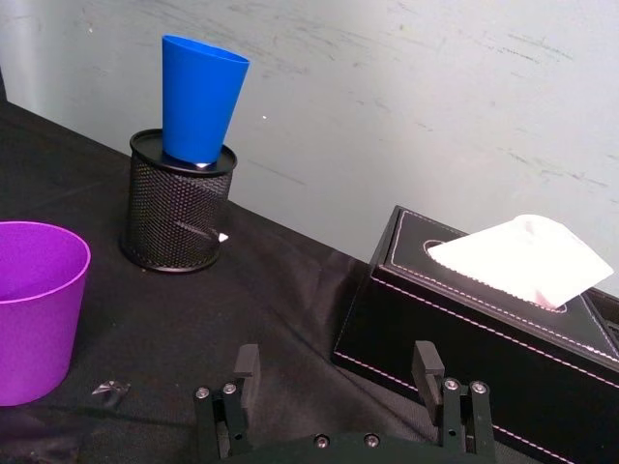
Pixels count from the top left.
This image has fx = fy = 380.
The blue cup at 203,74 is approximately 5 cm in width.
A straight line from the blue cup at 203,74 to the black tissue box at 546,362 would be 29 cm long.
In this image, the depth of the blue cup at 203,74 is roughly 26 cm.
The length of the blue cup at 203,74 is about 9 cm.
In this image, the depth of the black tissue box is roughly 23 cm.
